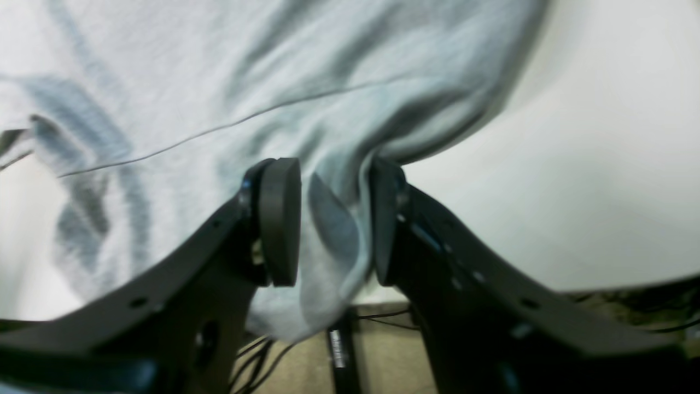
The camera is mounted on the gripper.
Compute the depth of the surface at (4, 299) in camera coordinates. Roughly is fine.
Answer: about 0.22 m
